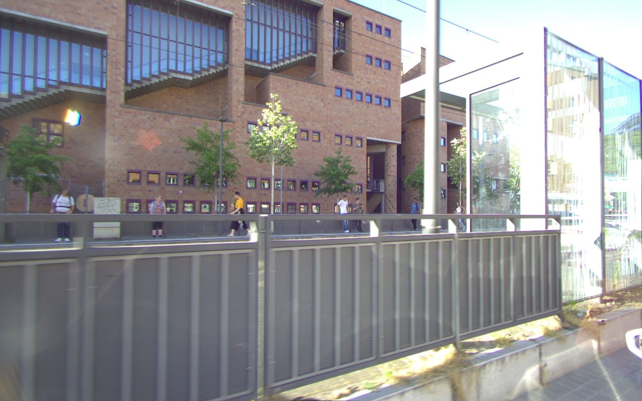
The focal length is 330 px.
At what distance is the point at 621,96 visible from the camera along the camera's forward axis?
413 cm

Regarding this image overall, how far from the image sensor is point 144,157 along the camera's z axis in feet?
76.5

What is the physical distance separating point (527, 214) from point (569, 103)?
4.88 ft

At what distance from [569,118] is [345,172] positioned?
24.4 m

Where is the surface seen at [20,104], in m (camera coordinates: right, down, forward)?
(-20.33, -6.37, 22.08)

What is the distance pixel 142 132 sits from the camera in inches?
918

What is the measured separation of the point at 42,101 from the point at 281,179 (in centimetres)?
1768

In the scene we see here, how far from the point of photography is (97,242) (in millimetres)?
9283

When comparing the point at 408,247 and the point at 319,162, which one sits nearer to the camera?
the point at 408,247

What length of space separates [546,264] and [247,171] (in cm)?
2559

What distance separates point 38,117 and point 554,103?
1204 inches

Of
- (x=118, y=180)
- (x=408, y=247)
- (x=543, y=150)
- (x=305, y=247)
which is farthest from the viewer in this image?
(x=118, y=180)

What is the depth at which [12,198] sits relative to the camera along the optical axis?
20585 mm

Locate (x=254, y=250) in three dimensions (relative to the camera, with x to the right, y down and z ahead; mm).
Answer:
(-2099, 1383, 10032)

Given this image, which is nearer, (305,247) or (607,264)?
(607,264)

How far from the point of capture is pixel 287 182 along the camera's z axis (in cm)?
3291

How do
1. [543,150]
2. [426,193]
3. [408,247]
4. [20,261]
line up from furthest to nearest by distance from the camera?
[408,247] → [20,261] → [543,150] → [426,193]

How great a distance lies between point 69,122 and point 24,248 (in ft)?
66.3

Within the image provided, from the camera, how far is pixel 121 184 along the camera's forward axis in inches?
893

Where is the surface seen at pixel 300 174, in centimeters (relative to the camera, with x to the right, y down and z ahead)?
(-207, -246, 2939)

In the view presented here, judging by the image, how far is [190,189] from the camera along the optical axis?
2482 cm

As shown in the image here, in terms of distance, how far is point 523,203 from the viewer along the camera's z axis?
3.24 meters

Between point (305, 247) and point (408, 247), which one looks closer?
point (305, 247)
